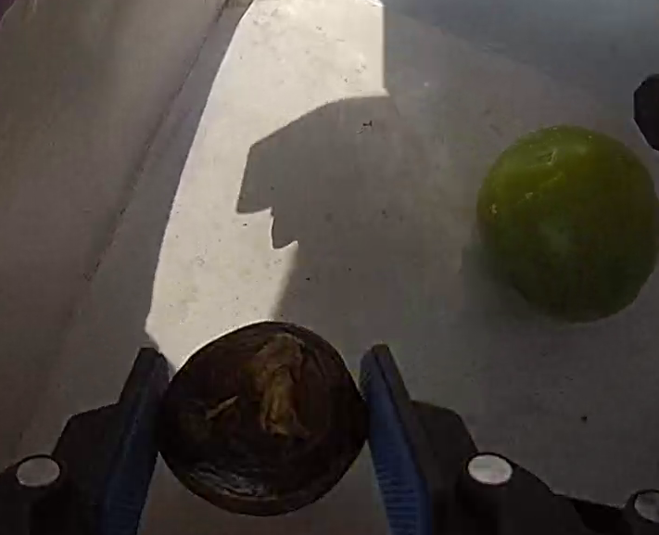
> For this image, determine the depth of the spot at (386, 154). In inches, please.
8.3 in
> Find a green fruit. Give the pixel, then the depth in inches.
(569, 235), 6.1 in
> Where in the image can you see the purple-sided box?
I can't spot any purple-sided box.
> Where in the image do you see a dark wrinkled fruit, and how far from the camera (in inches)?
(263, 430), 3.9 in
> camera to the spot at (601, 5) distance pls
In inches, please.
7.5 in
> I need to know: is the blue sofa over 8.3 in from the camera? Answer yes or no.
I can't answer that: there isn't a blue sofa in the photo.
